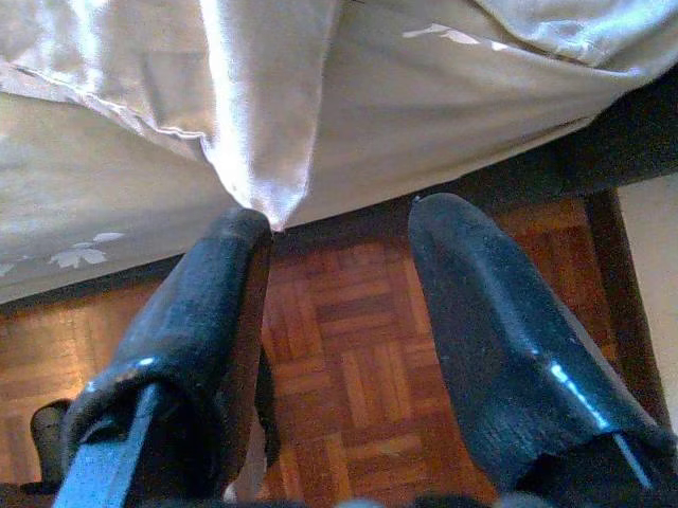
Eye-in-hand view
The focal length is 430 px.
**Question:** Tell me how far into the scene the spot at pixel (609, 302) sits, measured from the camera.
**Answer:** 0.733 m.

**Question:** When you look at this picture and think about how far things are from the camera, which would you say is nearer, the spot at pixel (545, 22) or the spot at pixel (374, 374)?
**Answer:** The spot at pixel (545, 22).

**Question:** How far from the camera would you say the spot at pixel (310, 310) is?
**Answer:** 0.698 m.

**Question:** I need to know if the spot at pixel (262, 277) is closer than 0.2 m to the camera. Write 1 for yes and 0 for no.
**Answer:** 1

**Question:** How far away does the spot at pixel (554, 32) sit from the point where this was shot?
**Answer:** 0.236 m.

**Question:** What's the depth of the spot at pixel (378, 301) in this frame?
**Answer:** 0.700 m.

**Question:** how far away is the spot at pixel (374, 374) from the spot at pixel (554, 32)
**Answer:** 0.567 m.

